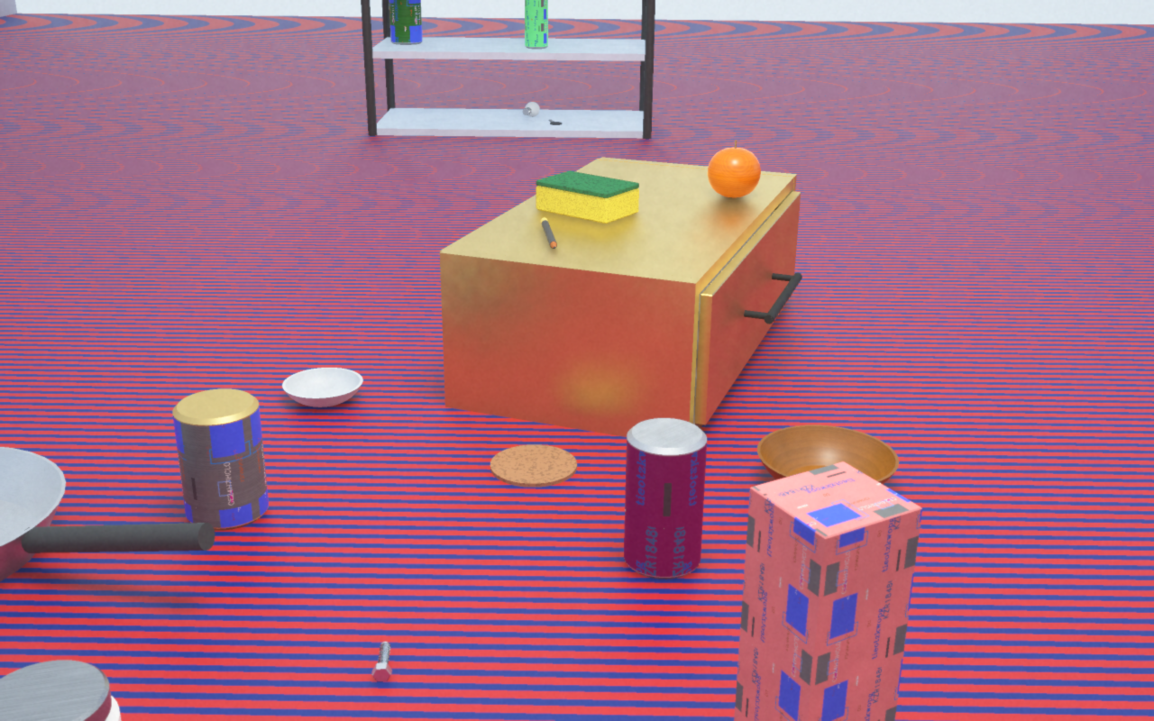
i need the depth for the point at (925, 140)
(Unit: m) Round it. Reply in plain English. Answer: The z-distance from the camera to the point at (925, 140) is 2.7 metres.
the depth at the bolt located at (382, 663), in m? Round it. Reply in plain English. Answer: From the viewpoint of this photo, the bolt located at (382, 663) is 0.9 metres away.
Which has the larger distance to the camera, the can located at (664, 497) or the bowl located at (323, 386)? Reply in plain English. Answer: In terms of distance to the camera, between the can located at (664, 497) and the bowl located at (323, 386) the larger belongs to the bowl.
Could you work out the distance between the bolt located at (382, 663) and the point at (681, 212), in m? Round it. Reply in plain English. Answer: The bolt located at (382, 663) and the point at (681, 212) sit about 0.7 metres from each other.
